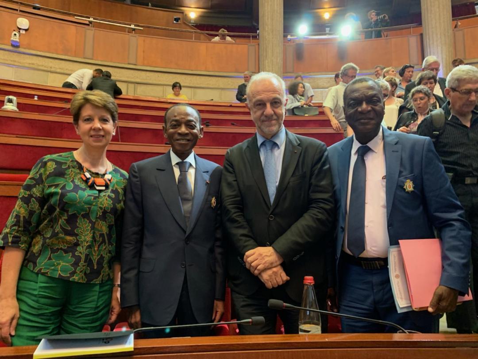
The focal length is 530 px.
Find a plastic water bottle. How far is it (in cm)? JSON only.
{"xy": [307, 315], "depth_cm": 200.2}
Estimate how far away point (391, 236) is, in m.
2.040
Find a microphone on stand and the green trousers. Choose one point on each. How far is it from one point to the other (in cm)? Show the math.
Microphone on stand: pixel (290, 306), depth: about 167.1 cm
Green trousers: pixel (58, 306), depth: about 200.5 cm
Difference in the image plane: about 85.2 cm
Depth difference = 200.5 - 167.1 = 33.4 cm
Distance = sqrt(difference in the image plane^2 + depth difference^2) = sqrt(85.2^2 + 33.4^2) = 91.5 cm
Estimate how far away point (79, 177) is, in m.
2.116
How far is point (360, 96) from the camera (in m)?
2.154
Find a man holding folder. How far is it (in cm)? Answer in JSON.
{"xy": [390, 213], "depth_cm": 205.8}
